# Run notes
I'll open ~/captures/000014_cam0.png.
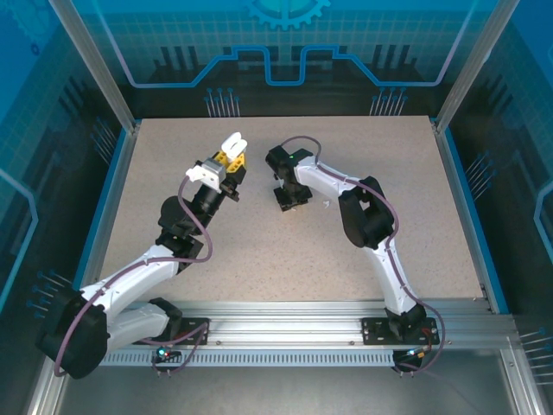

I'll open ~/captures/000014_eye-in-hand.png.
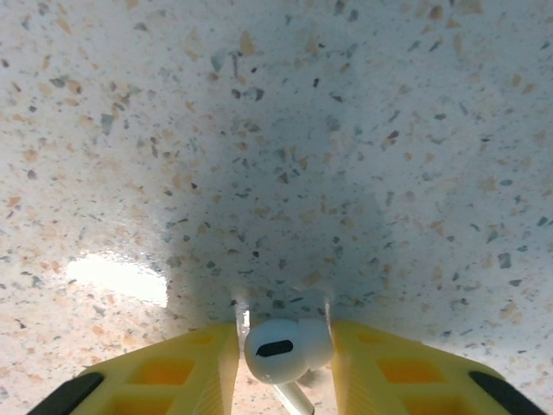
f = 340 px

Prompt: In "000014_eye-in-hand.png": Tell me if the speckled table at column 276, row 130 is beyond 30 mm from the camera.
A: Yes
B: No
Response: A

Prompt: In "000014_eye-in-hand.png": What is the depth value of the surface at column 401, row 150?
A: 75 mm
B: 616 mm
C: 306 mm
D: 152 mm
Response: A

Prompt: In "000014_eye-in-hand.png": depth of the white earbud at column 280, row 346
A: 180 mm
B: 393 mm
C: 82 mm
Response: C

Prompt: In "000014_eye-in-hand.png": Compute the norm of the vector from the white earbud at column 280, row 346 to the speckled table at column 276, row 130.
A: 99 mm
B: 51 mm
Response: B

